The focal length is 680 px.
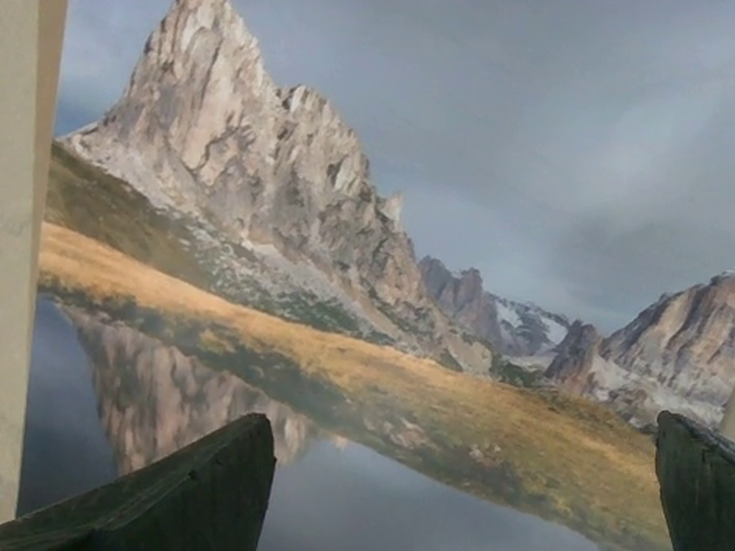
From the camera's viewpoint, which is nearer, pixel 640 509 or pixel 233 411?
pixel 640 509

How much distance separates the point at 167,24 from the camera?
0.954ft

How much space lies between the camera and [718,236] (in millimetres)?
209

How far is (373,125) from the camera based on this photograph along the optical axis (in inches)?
10.09

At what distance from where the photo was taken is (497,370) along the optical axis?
0.806 feet

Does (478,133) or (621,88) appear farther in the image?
(478,133)

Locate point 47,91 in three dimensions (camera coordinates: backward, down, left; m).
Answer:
(-0.326, -0.080, 0.138)

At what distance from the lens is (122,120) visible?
30.6 cm

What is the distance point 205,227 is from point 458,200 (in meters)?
0.110

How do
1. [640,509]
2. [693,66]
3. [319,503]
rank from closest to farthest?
[693,66], [640,509], [319,503]

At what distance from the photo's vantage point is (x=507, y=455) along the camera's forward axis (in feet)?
0.813

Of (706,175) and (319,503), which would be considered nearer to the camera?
(706,175)

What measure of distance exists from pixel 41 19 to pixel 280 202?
0.142 meters

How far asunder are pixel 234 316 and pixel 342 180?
2.97 inches

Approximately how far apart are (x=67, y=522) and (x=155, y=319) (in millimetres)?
229

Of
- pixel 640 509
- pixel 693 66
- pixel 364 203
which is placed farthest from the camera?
pixel 364 203

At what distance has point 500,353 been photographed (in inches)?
9.63

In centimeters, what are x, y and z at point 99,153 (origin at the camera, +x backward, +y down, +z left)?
(-31.4, -5.2, 11.3)

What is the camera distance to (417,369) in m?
0.260

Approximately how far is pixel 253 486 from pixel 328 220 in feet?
0.479

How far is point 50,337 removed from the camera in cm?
34.2

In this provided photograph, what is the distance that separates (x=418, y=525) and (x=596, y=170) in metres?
0.154

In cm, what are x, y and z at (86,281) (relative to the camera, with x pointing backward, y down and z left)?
(-32.7, 0.3, 12.4)
